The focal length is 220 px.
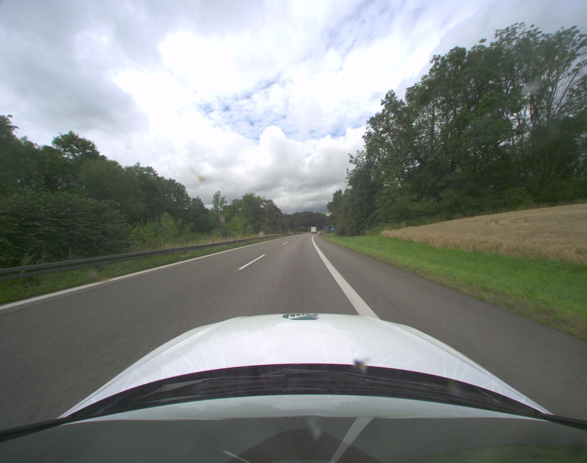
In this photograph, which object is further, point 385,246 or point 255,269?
point 385,246

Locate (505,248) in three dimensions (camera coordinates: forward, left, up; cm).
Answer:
(931, -881, -76)

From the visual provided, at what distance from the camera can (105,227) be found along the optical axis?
11164 mm

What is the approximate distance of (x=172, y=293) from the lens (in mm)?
5593

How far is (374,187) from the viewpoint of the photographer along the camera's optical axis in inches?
1453

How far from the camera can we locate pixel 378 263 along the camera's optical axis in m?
10.2

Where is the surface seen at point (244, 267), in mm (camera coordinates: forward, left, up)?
(9590, 2312, -1619)

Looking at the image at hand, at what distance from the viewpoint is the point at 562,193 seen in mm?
32403

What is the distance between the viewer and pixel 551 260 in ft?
23.9

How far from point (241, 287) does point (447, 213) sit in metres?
29.5

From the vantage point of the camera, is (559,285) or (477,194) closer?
(559,285)

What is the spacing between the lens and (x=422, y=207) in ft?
94.0

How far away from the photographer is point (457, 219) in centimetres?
2484

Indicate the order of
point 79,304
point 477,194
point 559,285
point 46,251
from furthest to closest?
1. point 477,194
2. point 46,251
3. point 559,285
4. point 79,304

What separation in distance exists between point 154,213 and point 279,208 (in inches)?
1416

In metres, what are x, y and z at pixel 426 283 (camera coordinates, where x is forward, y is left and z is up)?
(6.18, -3.63, -1.49)

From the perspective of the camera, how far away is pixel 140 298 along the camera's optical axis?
5206 millimetres

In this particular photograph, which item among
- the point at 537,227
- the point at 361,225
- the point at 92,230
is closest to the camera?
the point at 92,230

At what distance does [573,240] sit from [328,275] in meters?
9.47

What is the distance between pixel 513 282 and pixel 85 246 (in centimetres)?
1500

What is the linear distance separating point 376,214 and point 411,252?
23.4 m

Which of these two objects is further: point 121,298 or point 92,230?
point 92,230

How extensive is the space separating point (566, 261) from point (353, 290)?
722 cm
